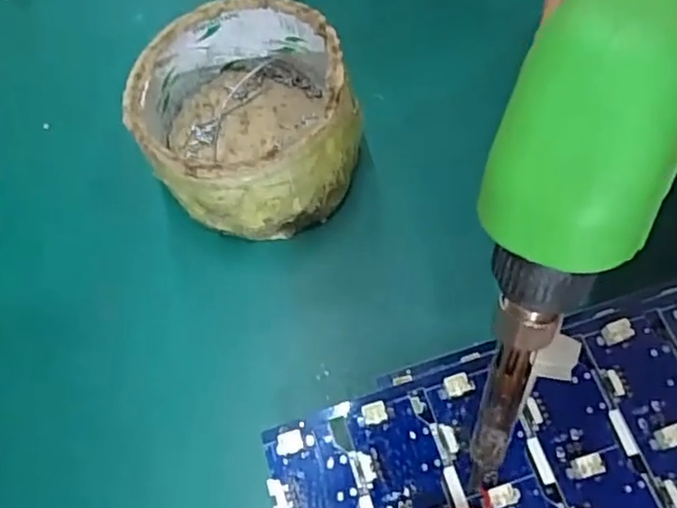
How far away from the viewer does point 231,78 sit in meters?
0.282

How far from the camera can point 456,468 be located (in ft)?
0.576

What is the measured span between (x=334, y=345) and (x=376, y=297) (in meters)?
0.025

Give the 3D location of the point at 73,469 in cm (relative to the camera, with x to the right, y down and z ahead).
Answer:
(-9.6, 7.8, 23.2)

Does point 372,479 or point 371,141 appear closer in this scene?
point 372,479

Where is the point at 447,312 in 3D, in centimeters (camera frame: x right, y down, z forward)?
(4.1, 2.2, 24.4)

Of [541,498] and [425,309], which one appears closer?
[541,498]

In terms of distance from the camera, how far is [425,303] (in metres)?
0.247

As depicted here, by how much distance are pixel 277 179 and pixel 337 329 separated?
62 millimetres

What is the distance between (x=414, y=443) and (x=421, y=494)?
0.043 ft

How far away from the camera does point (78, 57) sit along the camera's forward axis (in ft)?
1.055

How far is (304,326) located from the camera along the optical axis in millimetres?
246

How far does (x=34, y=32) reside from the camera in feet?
1.043

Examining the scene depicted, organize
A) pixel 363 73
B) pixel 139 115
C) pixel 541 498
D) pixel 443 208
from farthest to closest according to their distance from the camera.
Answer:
pixel 363 73 > pixel 443 208 > pixel 139 115 > pixel 541 498

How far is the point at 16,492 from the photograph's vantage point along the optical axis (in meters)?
0.227

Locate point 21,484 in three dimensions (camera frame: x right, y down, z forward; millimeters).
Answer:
(-113, 82, 228)

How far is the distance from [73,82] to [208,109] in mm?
89

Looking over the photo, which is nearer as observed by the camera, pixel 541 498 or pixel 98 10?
pixel 541 498

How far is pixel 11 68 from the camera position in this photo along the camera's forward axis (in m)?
0.310

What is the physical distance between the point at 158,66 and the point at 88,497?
6.43 inches

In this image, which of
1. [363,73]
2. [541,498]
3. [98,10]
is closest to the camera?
[541,498]

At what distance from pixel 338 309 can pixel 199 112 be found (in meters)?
0.105

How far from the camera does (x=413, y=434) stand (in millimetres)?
180
